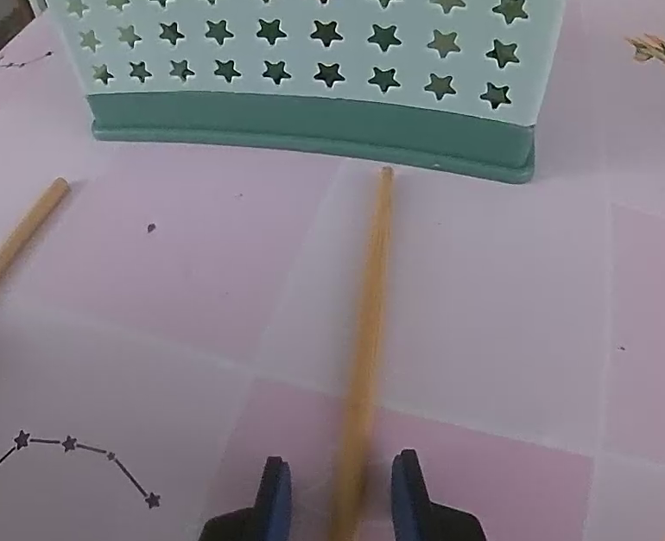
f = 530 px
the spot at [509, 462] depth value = 12.3 cm.
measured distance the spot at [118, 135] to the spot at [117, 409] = 12.3 cm.
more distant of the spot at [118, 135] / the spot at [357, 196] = The spot at [118, 135].
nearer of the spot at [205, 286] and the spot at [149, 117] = The spot at [205, 286].
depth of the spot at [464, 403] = 13.4 cm.
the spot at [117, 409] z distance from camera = 13.8 cm.
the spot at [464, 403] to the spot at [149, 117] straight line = 15.9 cm.
